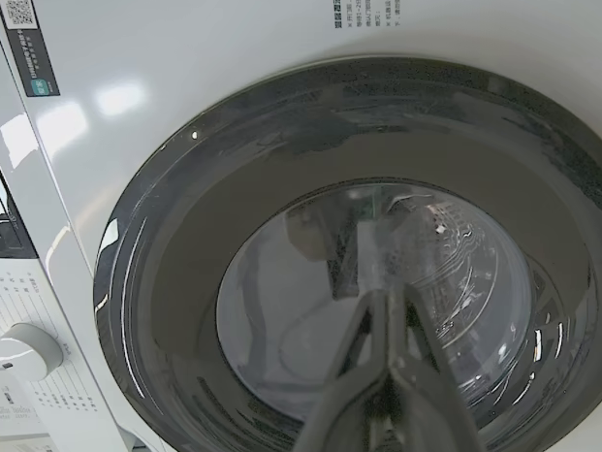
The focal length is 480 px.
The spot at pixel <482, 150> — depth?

33.3cm

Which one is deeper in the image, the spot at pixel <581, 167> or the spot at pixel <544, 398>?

the spot at pixel <544, 398>

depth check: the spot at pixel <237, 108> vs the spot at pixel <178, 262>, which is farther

the spot at pixel <178, 262>

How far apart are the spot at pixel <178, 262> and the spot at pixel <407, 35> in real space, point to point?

24.6cm

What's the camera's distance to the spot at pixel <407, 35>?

34.1cm

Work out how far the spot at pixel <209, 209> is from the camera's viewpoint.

37.1cm

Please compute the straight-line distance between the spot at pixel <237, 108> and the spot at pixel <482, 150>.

17.4cm

